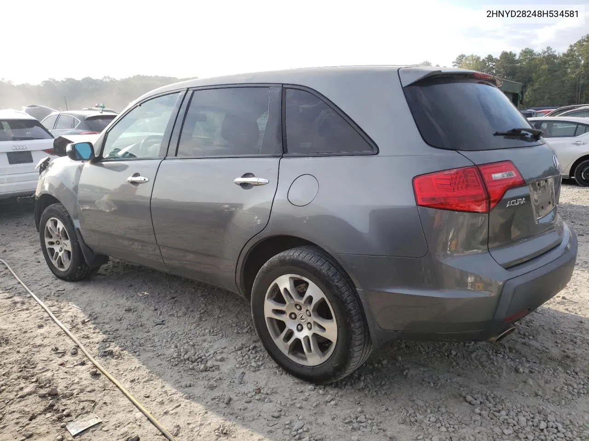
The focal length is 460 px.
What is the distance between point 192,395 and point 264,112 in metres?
1.73

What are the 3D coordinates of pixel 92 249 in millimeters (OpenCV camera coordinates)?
(-1791, 259, 4102)

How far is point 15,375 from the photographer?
9.34ft

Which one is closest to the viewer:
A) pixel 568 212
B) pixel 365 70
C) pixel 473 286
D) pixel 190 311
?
pixel 473 286

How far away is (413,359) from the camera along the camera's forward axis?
2951mm

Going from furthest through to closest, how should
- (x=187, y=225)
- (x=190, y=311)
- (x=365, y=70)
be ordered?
(x=190, y=311) > (x=187, y=225) > (x=365, y=70)

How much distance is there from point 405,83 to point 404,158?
44cm

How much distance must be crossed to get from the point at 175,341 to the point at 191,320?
0.34 meters

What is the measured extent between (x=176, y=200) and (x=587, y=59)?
88924 mm

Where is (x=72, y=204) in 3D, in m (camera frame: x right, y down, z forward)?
(-1.98, -0.15, 4.11)

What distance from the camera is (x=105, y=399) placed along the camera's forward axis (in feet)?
8.57

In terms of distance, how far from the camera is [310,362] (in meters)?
2.64

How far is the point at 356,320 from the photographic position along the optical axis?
238 cm

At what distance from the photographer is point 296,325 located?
2666 millimetres

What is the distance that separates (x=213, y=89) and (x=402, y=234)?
1.78m

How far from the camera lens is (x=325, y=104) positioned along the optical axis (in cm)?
258

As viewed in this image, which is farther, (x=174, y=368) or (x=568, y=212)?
(x=568, y=212)

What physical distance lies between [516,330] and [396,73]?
78.9 inches

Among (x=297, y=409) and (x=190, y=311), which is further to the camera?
(x=190, y=311)

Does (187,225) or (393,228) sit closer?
(393,228)

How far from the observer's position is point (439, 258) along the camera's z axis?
6.98 feet

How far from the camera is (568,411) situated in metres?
2.38

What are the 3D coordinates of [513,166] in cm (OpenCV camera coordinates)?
(107, -27, 227)
